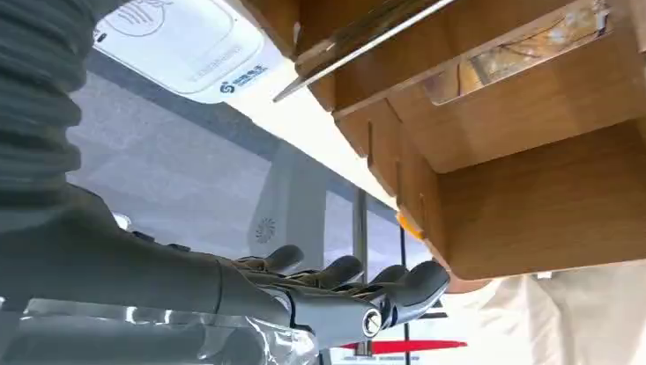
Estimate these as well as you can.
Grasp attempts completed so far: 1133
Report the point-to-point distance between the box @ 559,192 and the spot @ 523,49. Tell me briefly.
About 6.9 cm apart.

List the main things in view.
robot hand, brown shelf unit, white panel with blue logo, beige cloth

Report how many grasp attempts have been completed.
1133 grasp attempts

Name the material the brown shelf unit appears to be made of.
wood

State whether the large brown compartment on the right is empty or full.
empty

